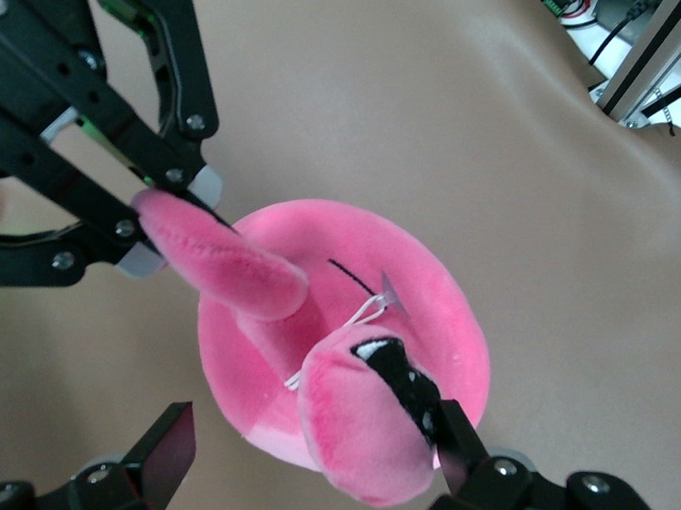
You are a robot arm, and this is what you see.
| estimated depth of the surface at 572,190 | 534 millimeters |
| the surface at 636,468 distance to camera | 460 millimeters |
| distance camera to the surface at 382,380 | 144 millimeters |
